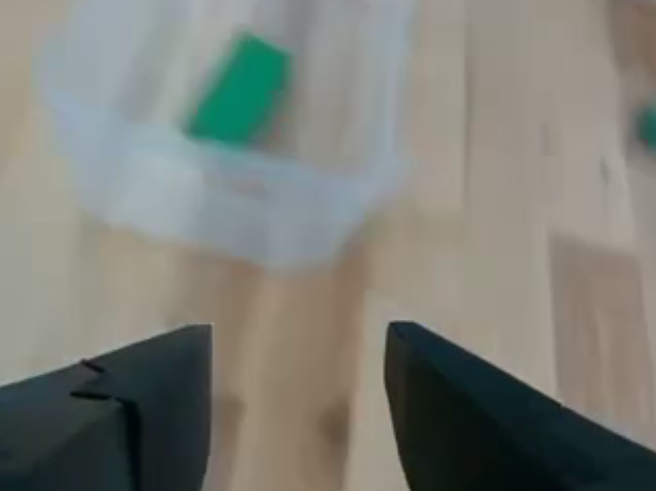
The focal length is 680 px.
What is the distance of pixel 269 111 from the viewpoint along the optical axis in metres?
0.347

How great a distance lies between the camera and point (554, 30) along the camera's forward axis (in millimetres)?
437

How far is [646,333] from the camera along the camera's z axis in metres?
0.334

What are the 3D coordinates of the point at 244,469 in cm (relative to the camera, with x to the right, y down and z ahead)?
(-3.2, 8.5, 25.5)

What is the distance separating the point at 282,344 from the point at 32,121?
162mm

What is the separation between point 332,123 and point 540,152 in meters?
0.115

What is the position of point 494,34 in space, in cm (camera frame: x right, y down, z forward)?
(9.8, -12.8, 42.2)

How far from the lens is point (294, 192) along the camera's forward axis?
0.326m

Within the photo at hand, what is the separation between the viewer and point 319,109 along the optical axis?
14.09 inches

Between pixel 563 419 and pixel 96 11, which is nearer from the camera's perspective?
pixel 563 419

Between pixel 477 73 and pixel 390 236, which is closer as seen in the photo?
pixel 390 236

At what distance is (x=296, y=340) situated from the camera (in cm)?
28.7

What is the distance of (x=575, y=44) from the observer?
1.424 feet

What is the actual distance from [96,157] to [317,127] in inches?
4.46

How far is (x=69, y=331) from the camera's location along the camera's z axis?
0.263 metres

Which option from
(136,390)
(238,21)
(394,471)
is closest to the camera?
(136,390)

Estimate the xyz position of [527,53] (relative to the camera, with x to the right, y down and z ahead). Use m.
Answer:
(0.117, -0.115, 0.419)

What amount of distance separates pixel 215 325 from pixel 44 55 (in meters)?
0.174

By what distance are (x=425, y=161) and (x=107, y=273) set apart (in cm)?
17.2

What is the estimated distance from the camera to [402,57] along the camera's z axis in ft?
1.288

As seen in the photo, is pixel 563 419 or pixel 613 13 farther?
pixel 613 13

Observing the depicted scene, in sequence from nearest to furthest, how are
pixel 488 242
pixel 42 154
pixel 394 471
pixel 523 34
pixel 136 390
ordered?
1. pixel 136 390
2. pixel 394 471
3. pixel 42 154
4. pixel 488 242
5. pixel 523 34

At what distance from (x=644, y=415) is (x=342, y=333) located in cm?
13.5
